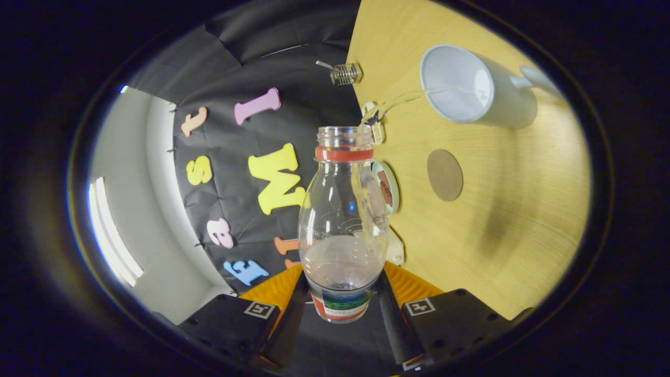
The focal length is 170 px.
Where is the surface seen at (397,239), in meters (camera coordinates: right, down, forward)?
(0.202, 0.177, 0.557)

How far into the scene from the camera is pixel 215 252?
3.522 feet

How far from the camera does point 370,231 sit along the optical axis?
92 mm

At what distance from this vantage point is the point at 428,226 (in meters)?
0.359

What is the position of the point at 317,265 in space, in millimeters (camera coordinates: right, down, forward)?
(-13, 49, 96)

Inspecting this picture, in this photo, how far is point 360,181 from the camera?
0.295 feet

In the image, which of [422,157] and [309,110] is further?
[309,110]

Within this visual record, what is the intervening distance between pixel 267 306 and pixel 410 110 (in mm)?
418

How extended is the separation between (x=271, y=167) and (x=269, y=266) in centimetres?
78.5

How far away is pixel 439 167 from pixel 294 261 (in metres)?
1.027

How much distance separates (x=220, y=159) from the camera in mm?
916

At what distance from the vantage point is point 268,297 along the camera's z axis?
81 millimetres

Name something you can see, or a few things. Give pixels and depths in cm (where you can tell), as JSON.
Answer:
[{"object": "small round dish", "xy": [390, 186], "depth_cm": 50.4}, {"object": "white cup", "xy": [460, 86]}, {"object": "wooden table", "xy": [503, 230]}, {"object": "round brown coaster", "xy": [445, 175], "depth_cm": 26.3}, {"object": "clear plastic bottle", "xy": [342, 219]}]

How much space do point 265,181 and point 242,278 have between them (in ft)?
3.233

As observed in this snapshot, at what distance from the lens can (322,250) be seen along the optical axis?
9.3cm

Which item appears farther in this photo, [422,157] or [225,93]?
[225,93]

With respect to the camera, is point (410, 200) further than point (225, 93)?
No

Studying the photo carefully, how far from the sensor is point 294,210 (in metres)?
0.924
